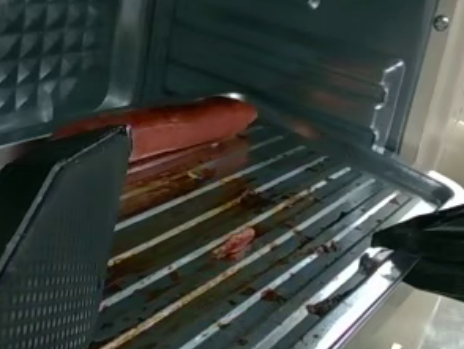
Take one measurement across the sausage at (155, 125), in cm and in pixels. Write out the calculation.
Real span: about 2.3 cm
Edge pixels: (152, 108), (160, 152)
Span in the image = sqrt((160 - 152)^2 + (152 - 108)^2) = 45 px
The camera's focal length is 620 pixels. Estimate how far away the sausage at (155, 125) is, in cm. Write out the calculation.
Distance = focal length * real span / span in the image = 620 * 2.3 / 45 = 31.7 cm
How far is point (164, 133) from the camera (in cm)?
30.2
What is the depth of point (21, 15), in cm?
32.0
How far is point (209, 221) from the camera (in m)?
0.259
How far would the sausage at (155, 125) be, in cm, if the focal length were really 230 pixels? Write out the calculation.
Distance = focal length * real span / span in the image = 230 * 2.3 / 45 = 11.8 cm
